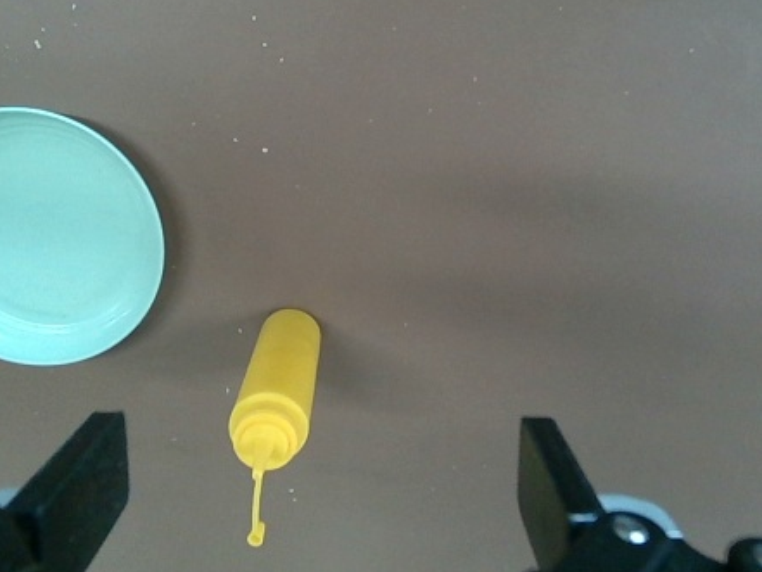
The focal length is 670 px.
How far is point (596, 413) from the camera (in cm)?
55.5
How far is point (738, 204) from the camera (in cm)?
51.7
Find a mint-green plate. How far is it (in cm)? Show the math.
Location: (26, 223)
Edges: (27, 109), (27, 363)
Span in the image = 363 - 109 = 254 px
True span ≈ 19.7 cm
Distance from the camera = focal length · true span / span in the image = 670 · 19.7 / 254 = 52.0 cm
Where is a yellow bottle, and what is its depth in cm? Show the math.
Location: (268, 425)
Edges: (231, 412), (306, 439)
Span in the image = √((306 - 231)² + (439 - 412)²) = 80 px
True span ≈ 4.9 cm
Distance from the camera = focal length · true span / span in the image = 670 · 4.9 / 80 = 41.0 cm
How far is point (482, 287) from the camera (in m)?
0.528
